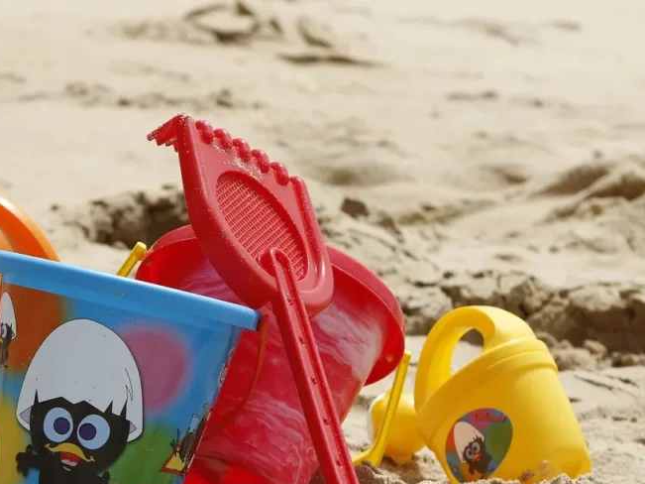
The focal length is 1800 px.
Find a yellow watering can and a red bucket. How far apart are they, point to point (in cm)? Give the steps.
Yellow watering can: pixel (485, 406), depth ≈ 142.0 cm
Red bucket: pixel (272, 415), depth ≈ 130.2 cm
Offset in the image plane ≈ 17.4 cm
Depth offset = 142.0 - 130.2 = 11.8 cm
Straight-line distance = sqrt(offset in the image plane^2 + depth offset^2) = sqrt(17.4^2 + 11.8^2) = 21.0 cm
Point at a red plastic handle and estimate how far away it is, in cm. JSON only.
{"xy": [337, 465], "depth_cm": 118.7}
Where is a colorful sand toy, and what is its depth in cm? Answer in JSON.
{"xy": [294, 290], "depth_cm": 122.9}
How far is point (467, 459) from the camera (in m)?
1.432
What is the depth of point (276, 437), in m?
1.299
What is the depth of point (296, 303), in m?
1.226
